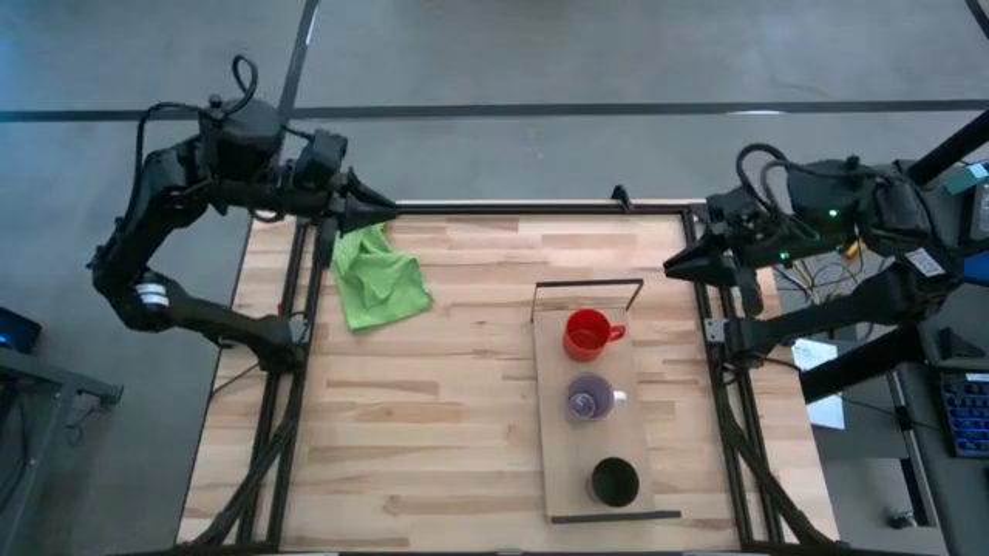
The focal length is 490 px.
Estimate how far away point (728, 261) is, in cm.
59.3
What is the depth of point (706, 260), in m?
0.599
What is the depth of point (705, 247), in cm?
62.7
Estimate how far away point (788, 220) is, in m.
0.569
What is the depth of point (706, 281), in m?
0.617
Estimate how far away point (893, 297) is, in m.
0.703
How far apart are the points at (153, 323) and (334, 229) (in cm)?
34.6
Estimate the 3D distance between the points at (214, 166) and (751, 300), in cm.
59.5
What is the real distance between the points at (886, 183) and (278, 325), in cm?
93.2
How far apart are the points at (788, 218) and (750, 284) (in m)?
0.110
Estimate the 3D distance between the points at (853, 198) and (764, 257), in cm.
11.4
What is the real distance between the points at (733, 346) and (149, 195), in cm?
91.2
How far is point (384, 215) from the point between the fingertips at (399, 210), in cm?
2.4
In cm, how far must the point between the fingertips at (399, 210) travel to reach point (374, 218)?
3.5
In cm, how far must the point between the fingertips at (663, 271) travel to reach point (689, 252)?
4.0
